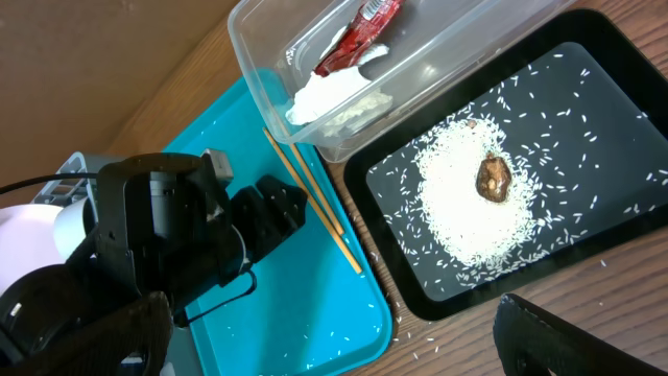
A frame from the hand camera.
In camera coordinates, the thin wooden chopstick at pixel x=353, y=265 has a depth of 0.39 m.
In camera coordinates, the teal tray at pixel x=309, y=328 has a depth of 0.42 m.
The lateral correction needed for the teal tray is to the left.
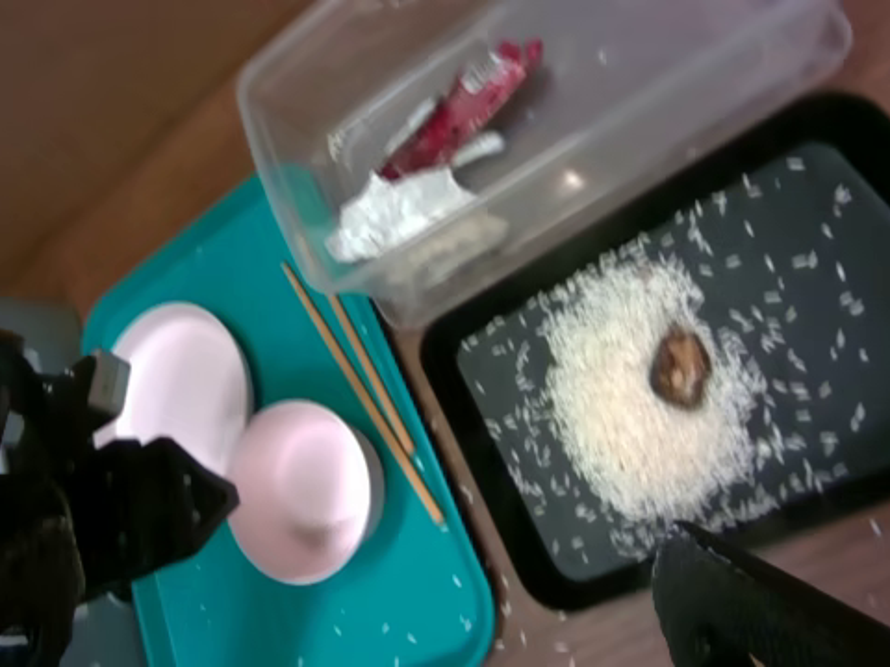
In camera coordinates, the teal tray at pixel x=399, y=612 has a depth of 0.40 m.
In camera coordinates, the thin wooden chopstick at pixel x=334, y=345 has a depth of 0.46 m.
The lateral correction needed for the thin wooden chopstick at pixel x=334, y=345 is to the left.
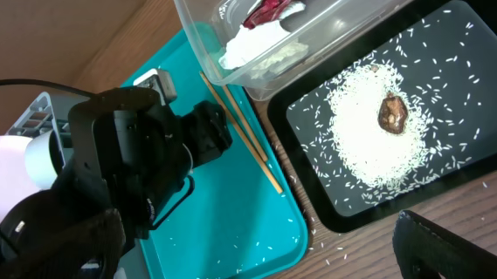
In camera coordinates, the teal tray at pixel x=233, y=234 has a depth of 0.42 m.
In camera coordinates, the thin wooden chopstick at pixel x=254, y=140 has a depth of 0.42 m.
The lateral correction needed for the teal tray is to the left.
